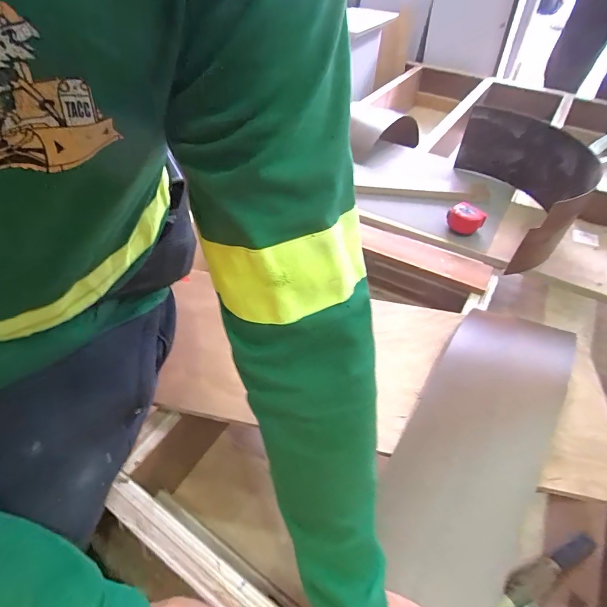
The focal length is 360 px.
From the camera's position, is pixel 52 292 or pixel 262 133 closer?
pixel 262 133

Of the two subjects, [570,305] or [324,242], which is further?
[570,305]

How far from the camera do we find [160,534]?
396mm

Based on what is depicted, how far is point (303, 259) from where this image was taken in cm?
20.6

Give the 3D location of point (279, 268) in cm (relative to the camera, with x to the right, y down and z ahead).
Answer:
(-1.3, -2.0, 20.2)

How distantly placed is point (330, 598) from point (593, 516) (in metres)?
0.458

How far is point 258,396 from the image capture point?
0.245m

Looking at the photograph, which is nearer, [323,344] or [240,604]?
[323,344]

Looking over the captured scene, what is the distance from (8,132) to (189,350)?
41.2 centimetres

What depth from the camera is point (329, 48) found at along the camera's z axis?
17.7 cm

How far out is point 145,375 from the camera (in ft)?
1.292

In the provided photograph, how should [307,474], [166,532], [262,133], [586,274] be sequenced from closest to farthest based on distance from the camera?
[262,133]
[307,474]
[166,532]
[586,274]

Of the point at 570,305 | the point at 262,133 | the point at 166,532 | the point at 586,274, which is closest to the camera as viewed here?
the point at 262,133

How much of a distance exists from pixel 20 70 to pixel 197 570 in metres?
0.436

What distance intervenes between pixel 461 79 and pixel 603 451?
1623 mm

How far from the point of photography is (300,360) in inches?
8.88

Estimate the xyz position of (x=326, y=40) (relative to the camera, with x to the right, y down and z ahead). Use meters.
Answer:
(0.011, -0.126, 0.175)

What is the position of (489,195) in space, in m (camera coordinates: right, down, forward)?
(0.439, -0.255, 0.856)

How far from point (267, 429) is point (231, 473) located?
1.247 ft

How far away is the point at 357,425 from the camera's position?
256mm

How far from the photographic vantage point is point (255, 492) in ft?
1.833

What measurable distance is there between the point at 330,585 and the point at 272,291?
235mm

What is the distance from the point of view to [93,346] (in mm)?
369
